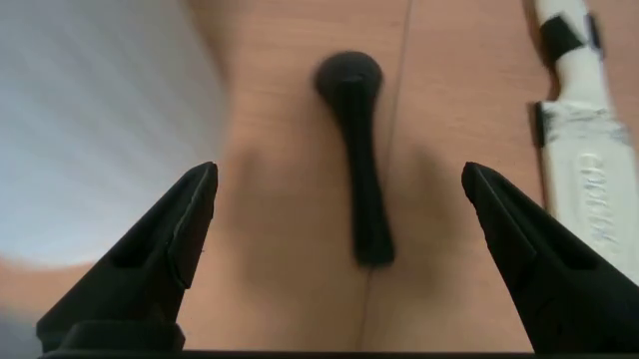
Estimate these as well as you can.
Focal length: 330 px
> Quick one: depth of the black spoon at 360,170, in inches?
7.1 in or so.
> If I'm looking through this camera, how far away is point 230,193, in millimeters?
Approximately 210 mm.
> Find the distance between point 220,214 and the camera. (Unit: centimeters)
Roughly 20.6 cm.
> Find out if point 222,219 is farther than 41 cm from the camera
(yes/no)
no
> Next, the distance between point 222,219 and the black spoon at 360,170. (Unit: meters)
I get 0.093 m.
